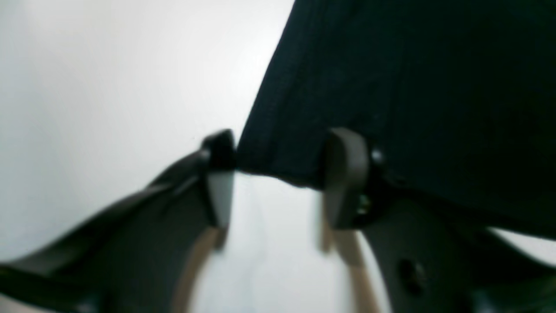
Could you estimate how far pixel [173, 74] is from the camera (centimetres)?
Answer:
~12.9 cm
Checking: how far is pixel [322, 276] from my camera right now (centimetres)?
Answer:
~10.6 cm
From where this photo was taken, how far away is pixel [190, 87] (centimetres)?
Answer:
~12.8 cm
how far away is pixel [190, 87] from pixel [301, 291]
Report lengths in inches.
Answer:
~4.5 in
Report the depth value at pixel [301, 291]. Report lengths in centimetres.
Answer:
~10.4 cm
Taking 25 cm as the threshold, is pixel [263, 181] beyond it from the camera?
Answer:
no
